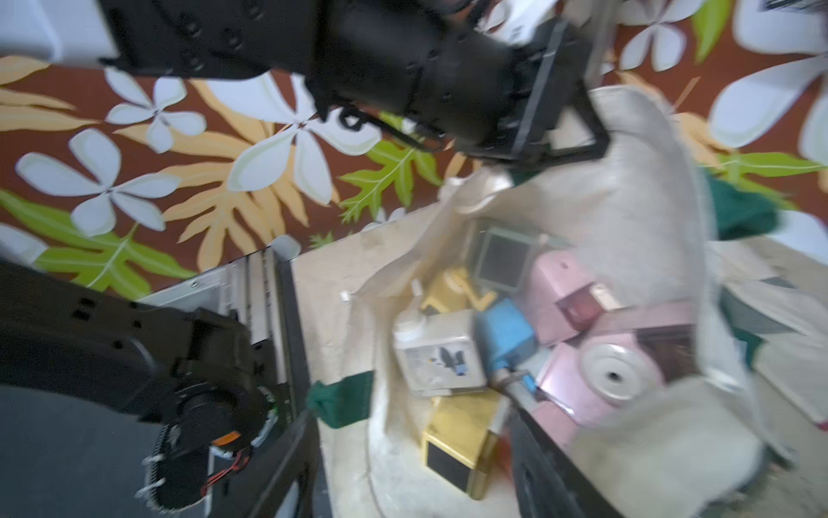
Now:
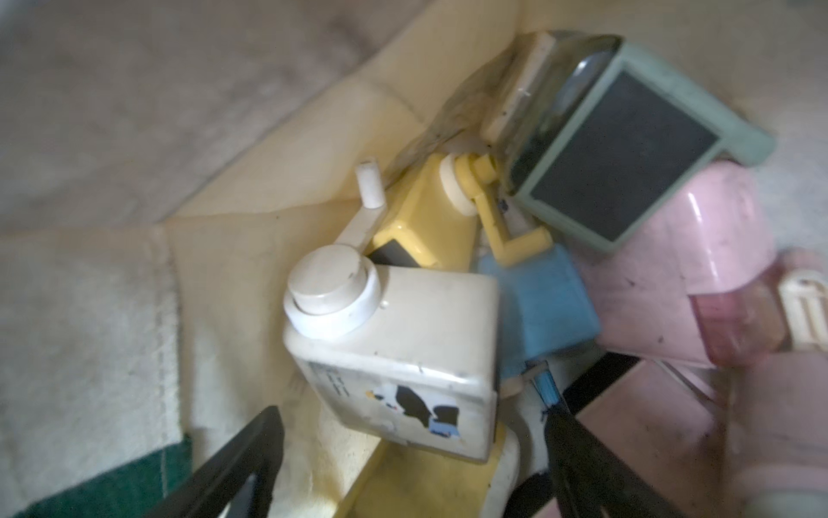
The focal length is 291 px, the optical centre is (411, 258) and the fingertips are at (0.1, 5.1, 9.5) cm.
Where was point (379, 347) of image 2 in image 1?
[431, 338]
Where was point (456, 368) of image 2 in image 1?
[457, 334]
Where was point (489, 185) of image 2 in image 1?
[467, 279]
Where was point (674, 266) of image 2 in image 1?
[549, 293]
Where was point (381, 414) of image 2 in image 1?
[436, 372]
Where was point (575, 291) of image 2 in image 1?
[518, 318]
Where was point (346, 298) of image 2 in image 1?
[417, 324]
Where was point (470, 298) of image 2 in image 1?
[461, 317]
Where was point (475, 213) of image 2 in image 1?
[463, 291]
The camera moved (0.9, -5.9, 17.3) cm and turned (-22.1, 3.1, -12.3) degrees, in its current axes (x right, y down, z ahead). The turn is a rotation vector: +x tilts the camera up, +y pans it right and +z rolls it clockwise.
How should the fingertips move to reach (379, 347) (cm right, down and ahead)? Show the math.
Same point in image 1: (431, 338)
Lens distortion: small
With the camera's turn undone = (431, 338) rotated by (22.1, -3.1, 12.3) degrees = (410, 225)
Parallax in y = 225 − 347 = -122 px
Pixels from centre = 225 − 258 = -33 px
Depth = (focal length × move down − pixels from centre × move ahead) / parallax = (291 × (-5.9) − (-33) × 17.3) / (-122) = (-1716.9 − (-570.9)) / (-122) = -1146 / (-122) = 9.4 cm
Right of the camera ≈ -1.1 cm
Down from the camera ≈ 2.7 cm
From the fingertips = (right, down, depth) − fingertips = (-1.1, 2.7, 9.4) − (0.1, 5.1, 9.5) = (-1.2, -2.4, -0.1) cm
Is that point where the fingertips would close? no
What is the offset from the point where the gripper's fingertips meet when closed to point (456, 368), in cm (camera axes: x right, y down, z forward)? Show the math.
Same point in image 1: (457, 334)
Lens distortion: small
With the camera's turn undone = (457, 334) rotated by (22.1, -3.1, 12.3) degrees = (435, 227)
Parallax in y = 227 − 368 = -141 px
Pixels from centre = 227 − 258 = -31 px
Depth = (focal length × move down − pixels from centre × move ahead) / parallax = (291 × (-5.9) − (-31) × 17.3) / (-141) = (-1716.9 − (-536.3)) / (-141) = -1180.6 / (-141) = 8.4 cm
Right of the camera ≈ 1.3 cm
Down from the camera ≈ 3.0 cm
From the fingertips = (right, down, depth) − fingertips = (1.3, 3.0, 8.4) − (0.1, 5.1, 9.5) = (1.2, -2.1, -1.1) cm
Is that point where the fingertips would close? no
